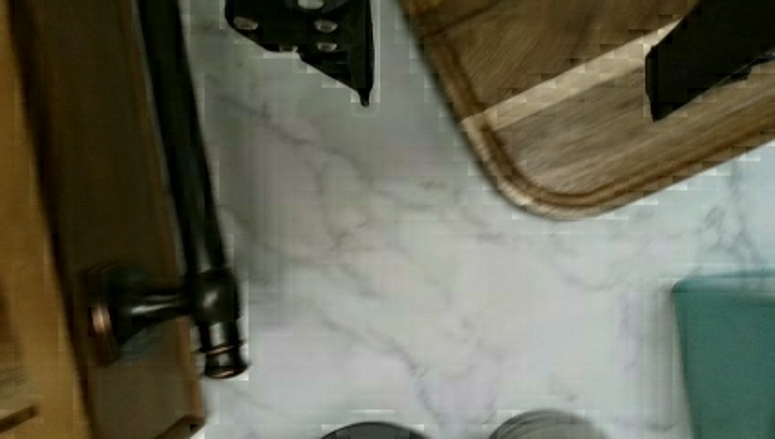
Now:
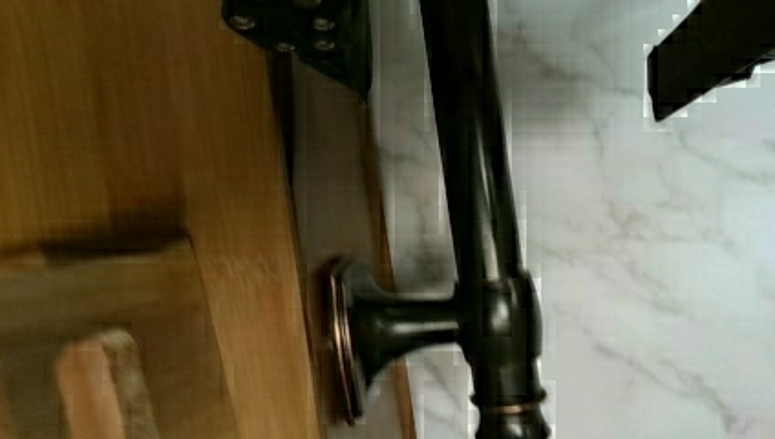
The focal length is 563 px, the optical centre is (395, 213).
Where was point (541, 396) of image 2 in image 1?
[243, 341]
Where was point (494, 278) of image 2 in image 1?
[205, 270]
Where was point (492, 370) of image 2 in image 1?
[208, 327]
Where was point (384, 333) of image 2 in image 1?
[138, 310]
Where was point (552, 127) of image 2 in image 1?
[289, 175]
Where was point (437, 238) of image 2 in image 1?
hidden
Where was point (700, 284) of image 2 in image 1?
[388, 276]
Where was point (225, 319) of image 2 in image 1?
[16, 297]
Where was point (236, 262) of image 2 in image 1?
[22, 263]
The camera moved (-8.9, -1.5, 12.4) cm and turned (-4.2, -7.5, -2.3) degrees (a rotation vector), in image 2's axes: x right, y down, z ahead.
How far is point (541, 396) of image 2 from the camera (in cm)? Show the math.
Match in image 1: (243, 341)
Lens distortion: small
Corrected for the turn = (243, 341) rotated by (4.2, 7.5, 2.3) degrees = (317, 291)
Disparity in x = 317 - 541 = -224 px
Pixels from centre = 317 - 395 = -78 px
Depth = (focal length × move right - pixels from centre × move ahead) / disparity = (563 × (-8.9) - (-78) × 12.4) / (-224) = (-5010.7 - (-967.2)) / (-224) = -4043.5 / (-224) = 18.1 cm
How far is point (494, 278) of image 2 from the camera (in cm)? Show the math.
Match in image 1: (205, 270)
Lens distortion: small
Corrected for the turn = (205, 270) rotated by (4.2, 7.5, 2.3) degrees = (283, 221)
Disparity in x = 283 - 494 = -211 px
Pixels from centre = 283 - 395 = -112 px
Depth = (focal length × move right - pixels from centre × move ahead) / disparity = (563 × (-8.9) - (-112) × 12.4) / (-211) = (-5010.7 - (-1388.8)) / (-211) = -3621.9 / (-211) = 17.2 cm
